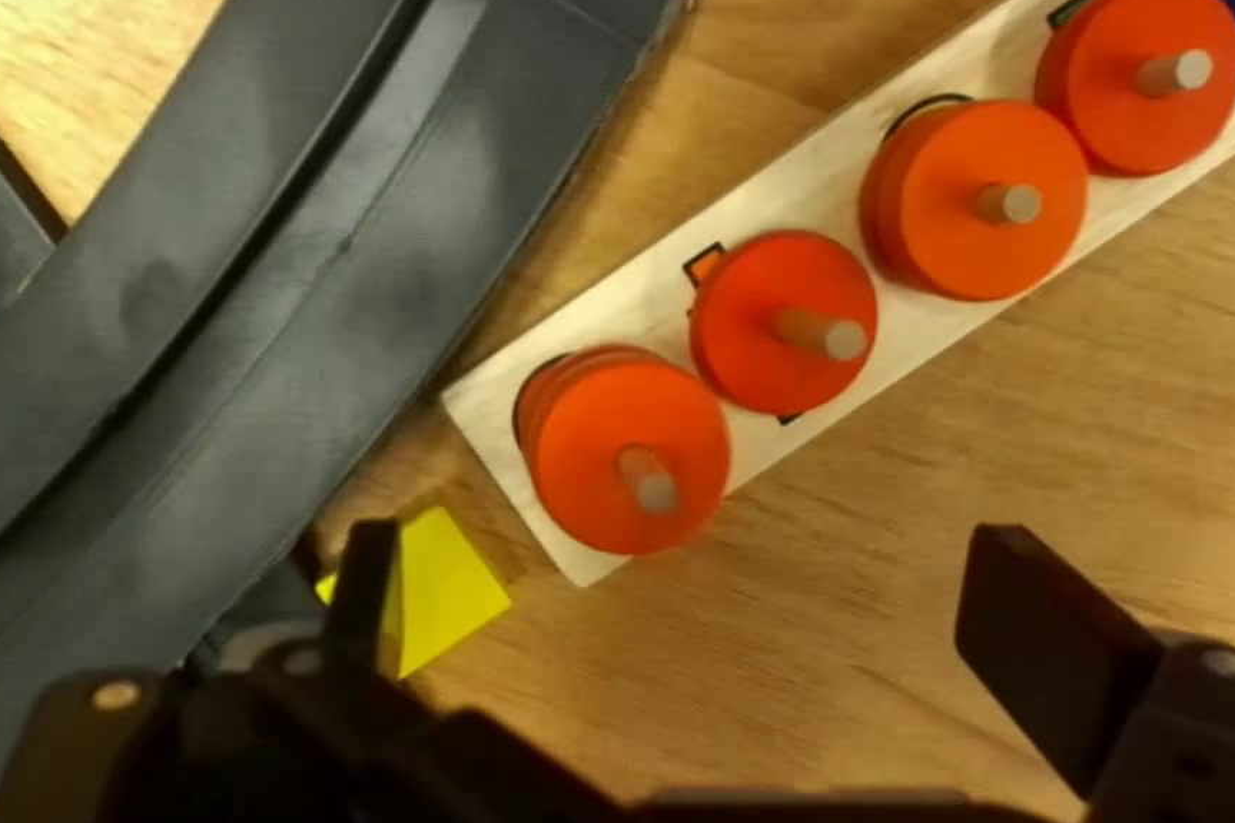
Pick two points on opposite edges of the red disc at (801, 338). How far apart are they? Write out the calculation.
Real span ≈ 3.7 cm
Opposite edges: (722, 259), (847, 384)
Span in the image = sqrt((847 - 722)^2 + (384 - 259)^2) = 177 px
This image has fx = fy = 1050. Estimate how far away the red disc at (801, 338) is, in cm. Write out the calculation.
Depth = focal length * real span / span in the image = 1050 * 3.7 / 177 = 21.9 cm
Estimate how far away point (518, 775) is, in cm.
9.0
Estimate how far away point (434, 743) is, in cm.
9.3
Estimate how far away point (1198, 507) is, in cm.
24.5
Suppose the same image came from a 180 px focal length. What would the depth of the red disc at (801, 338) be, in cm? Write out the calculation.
Depth = focal length * real span / span in the image = 180 * 3.7 / 177 = 3.8 cm
